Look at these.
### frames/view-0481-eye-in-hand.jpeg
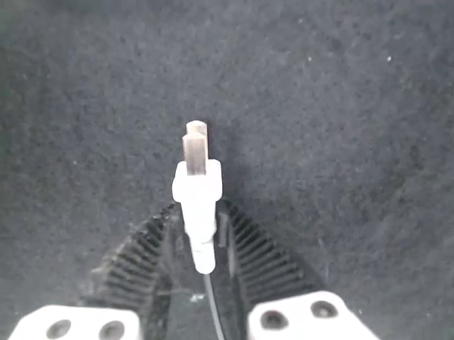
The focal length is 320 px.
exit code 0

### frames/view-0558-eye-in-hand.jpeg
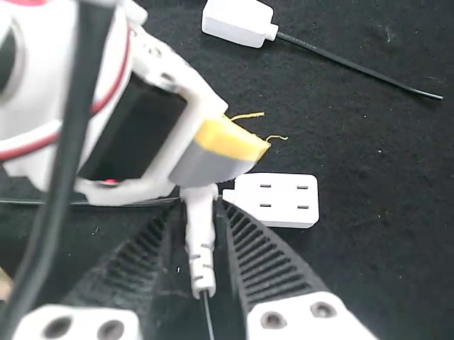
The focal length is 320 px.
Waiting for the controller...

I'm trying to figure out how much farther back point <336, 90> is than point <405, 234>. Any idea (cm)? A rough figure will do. Roughly 4 centimeters.
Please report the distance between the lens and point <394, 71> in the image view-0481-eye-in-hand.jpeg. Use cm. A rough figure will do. Looks like 10 centimeters.
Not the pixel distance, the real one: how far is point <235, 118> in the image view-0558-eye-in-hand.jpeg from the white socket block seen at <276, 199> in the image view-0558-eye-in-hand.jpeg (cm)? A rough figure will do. Roughly 7 centimeters in a straight line.
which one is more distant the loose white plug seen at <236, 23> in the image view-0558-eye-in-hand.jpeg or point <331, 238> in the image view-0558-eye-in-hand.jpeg I think the loose white plug seen at <236, 23> in the image view-0558-eye-in-hand.jpeg.
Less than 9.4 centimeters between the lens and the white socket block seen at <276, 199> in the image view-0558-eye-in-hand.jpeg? no
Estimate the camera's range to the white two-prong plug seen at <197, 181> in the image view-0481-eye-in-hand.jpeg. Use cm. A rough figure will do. The camera is 10 centimeters from the white two-prong plug seen at <197, 181> in the image view-0481-eye-in-hand.jpeg.
